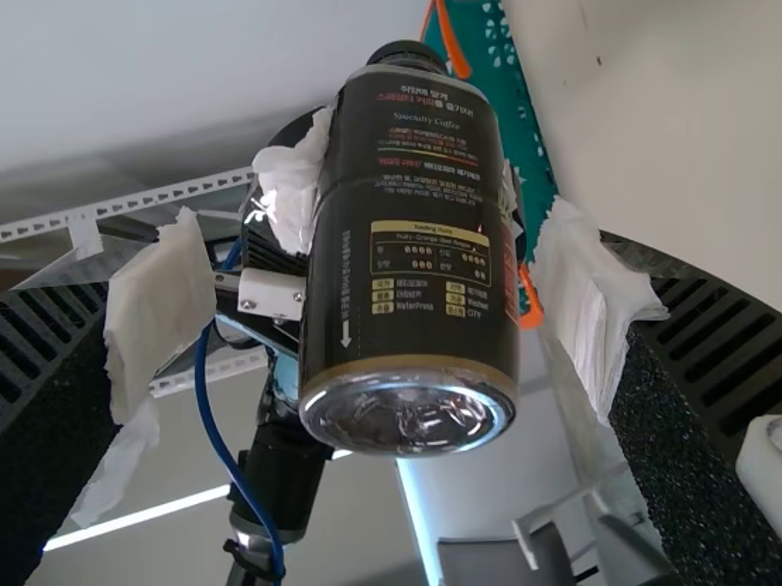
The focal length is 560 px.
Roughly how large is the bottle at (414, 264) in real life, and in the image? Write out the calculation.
Physical size: about 13.3 cm
Opposite edges: (402, 457), (427, 68)
Size in the image = sqrt((427 - 402)^2 + (457 - 68)^2) = 390 px
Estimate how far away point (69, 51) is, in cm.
72.6
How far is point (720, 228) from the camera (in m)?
0.346
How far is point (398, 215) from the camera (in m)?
0.158
